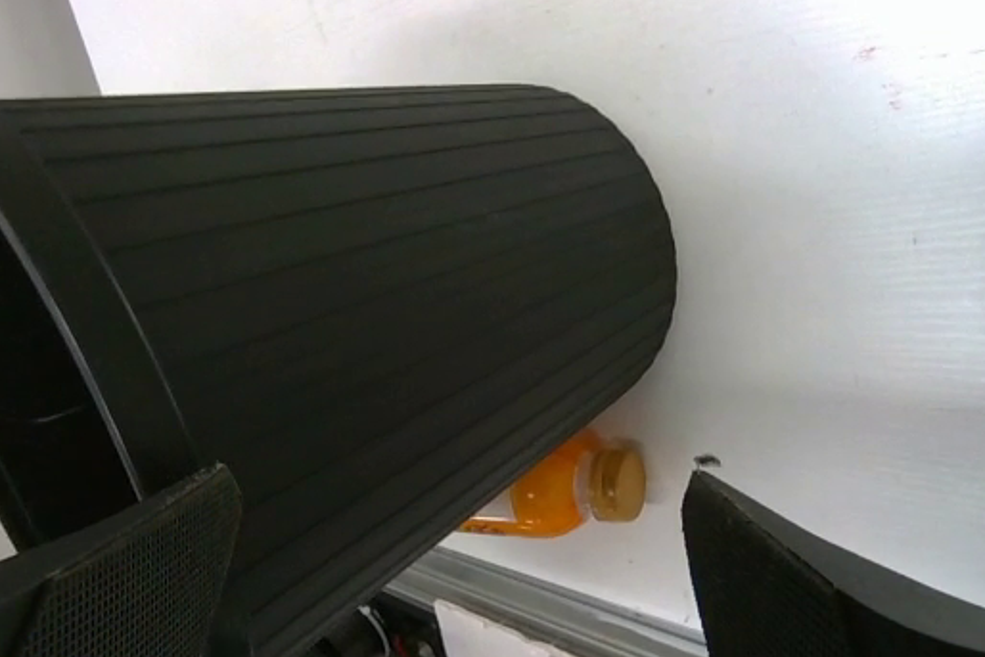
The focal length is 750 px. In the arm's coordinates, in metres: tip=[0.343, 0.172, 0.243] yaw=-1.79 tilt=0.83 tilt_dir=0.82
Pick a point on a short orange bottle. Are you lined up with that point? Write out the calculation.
Short orange bottle: at (591, 477)
Spot straight below the gripper: (875, 237)
Error right in the image: about -0.105 m
Error up in the image: about -0.154 m
Image right, in the arm's axes = (cos(yaw), sin(yaw)) = (cos(-1.79), sin(-1.79)) = (-0.217, -0.976)
Image up, in the arm's axes = (-sin(yaw), cos(yaw)) = (0.976, -0.217)
Move = error right * image right + error up * image up = -0.105 * (-0.217, -0.976) + (-0.154) * (0.976, -0.217) = (-0.128, 0.136) m
New position = tip + move = (0.343, 0.172) + (-0.128, 0.136) = (0.215, 0.308) m
Length of the move = sqrt((-0.128)^2 + 0.136^2) = 0.187 m
Lined up (within 0.02 m)? 0.187 >= 0.02, so no
